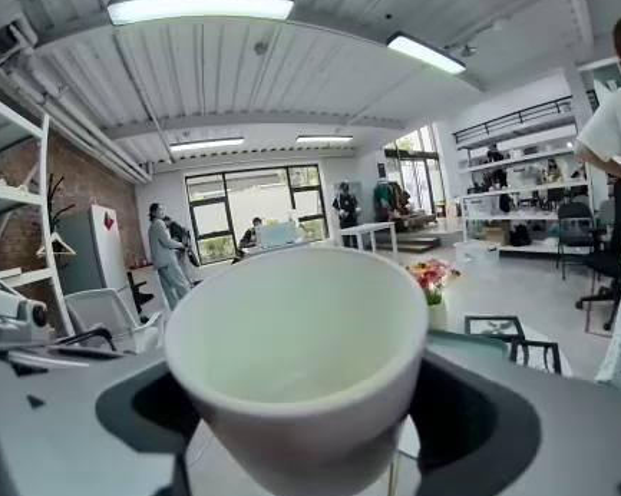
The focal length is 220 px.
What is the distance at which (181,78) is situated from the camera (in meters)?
1.821

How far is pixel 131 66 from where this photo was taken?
1333 mm

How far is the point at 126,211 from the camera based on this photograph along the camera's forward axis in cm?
329.1

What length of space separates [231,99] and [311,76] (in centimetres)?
114.8

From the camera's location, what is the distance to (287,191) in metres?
5.120

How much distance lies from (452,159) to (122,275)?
6.936m

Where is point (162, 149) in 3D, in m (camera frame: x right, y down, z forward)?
(-2.838, -1.884, 3.424)

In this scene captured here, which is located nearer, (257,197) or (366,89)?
(366,89)

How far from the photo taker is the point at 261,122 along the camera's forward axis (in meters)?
3.055

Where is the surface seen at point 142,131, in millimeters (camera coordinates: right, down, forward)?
(-2423, -1685, 2391)

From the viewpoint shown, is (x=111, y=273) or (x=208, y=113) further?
(x=208, y=113)

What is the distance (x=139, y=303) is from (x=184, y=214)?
266.5 cm

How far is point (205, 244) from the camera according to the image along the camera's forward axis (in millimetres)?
4635

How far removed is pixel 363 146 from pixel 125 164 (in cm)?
506.8

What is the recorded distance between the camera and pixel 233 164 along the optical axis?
460.5cm

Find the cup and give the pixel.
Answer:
(297, 350)

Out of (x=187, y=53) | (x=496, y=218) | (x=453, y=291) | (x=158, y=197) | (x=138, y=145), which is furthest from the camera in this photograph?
(x=158, y=197)

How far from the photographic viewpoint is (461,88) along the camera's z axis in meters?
2.697
